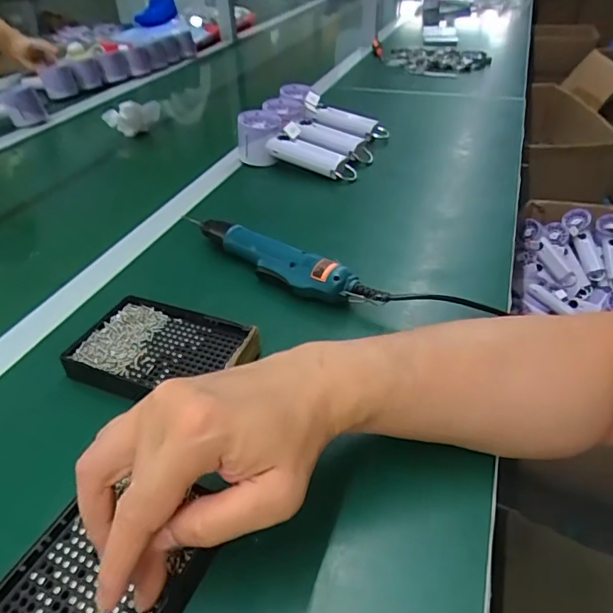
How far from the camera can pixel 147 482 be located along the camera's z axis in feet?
0.71

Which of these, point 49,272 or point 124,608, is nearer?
point 124,608

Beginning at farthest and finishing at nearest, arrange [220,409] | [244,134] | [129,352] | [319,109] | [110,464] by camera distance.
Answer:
[319,109] → [244,134] → [129,352] → [110,464] → [220,409]

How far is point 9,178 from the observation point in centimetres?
95.1

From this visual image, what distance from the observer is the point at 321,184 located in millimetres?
681

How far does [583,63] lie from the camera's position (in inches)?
86.94

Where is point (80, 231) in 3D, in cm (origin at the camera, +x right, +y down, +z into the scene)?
(-48.5, -16.1, 103.8)

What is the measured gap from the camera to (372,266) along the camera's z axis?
1.796 ft

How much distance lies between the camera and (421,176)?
705 mm

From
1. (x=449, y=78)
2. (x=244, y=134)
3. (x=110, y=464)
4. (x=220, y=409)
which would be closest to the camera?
(x=220, y=409)

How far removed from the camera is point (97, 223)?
3.362 feet

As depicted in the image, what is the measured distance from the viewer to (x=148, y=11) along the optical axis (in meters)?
1.59

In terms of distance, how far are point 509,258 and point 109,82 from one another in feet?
3.32

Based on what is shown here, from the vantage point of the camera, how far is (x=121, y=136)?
0.87m

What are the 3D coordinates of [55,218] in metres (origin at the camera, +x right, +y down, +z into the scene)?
(-0.524, -0.183, 1.009)

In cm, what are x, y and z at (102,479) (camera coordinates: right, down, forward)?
(-10.4, 8.8, 24.6)

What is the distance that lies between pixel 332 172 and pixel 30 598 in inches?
22.55

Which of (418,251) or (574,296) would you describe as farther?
(574,296)

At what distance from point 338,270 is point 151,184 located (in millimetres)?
652

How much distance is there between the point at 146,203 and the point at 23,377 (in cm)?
65.8

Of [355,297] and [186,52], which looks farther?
[186,52]

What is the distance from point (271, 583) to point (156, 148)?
862 mm

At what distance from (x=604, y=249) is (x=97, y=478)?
1.27 metres
